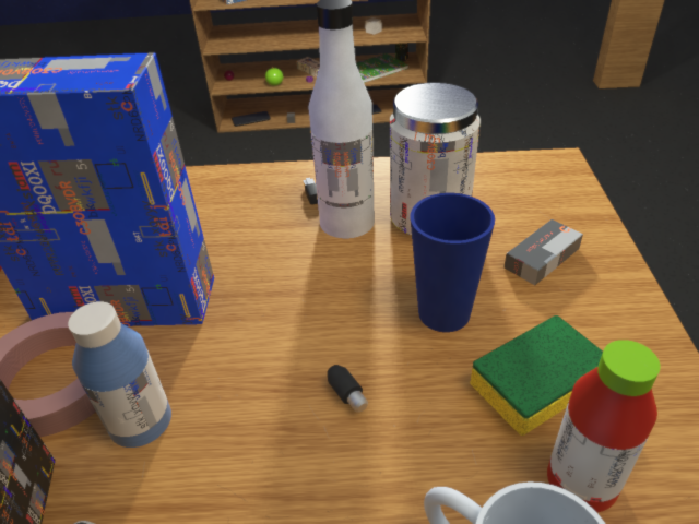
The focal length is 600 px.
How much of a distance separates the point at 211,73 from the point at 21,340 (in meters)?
1.977

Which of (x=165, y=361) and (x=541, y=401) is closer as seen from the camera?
(x=541, y=401)

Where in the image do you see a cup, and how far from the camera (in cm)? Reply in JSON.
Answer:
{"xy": [447, 260], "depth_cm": 46.6}

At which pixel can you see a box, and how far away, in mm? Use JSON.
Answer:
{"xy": [97, 192], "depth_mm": 456}

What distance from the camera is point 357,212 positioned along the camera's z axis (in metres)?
0.618

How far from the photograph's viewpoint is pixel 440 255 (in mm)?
465

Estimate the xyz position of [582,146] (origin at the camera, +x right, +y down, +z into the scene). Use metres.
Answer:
(0.848, -0.419, 2.190)

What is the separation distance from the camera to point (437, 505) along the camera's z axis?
35.9 centimetres

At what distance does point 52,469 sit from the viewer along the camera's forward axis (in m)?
0.445

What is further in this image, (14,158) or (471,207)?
(471,207)

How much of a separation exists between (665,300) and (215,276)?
425 mm

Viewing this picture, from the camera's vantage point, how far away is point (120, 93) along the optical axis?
0.403 m

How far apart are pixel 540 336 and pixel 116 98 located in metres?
0.363

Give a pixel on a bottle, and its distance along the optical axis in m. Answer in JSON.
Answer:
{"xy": [118, 376], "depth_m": 0.407}

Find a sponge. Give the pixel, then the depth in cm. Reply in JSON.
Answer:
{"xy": [534, 372], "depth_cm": 45.9}

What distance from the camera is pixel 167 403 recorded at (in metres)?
0.472

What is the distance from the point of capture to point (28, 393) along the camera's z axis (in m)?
0.501

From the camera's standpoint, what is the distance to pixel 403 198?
604mm

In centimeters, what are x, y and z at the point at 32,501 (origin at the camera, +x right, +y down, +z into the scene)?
(-21.4, 16.2, 40.6)

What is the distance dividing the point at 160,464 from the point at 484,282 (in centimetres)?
32.7
